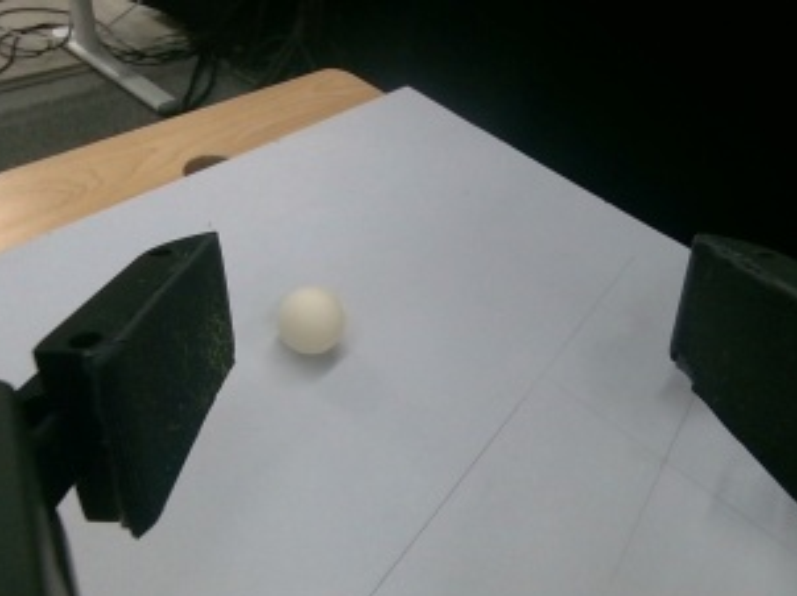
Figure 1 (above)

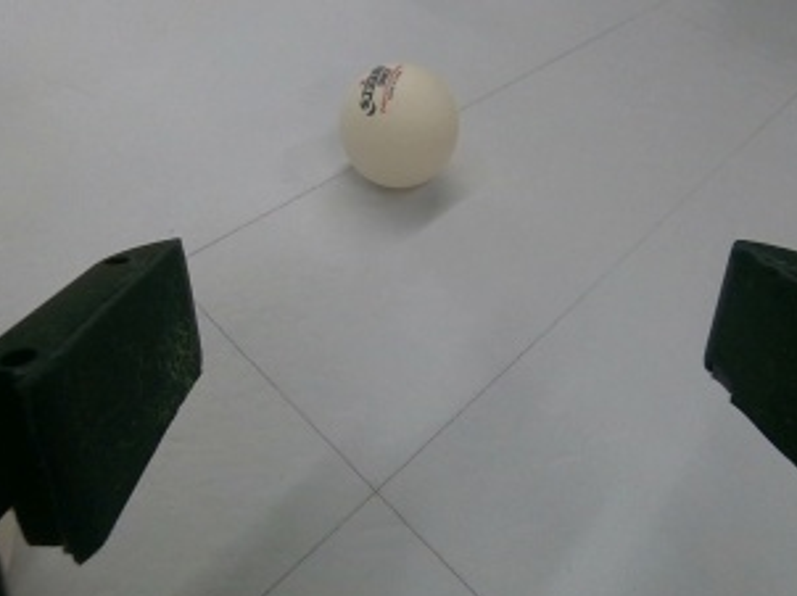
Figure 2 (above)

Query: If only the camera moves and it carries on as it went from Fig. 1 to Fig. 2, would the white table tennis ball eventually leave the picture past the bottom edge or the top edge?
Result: the top edge
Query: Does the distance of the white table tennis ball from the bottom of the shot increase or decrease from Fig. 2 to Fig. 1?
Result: decrease
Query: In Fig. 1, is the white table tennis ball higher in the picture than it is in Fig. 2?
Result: no
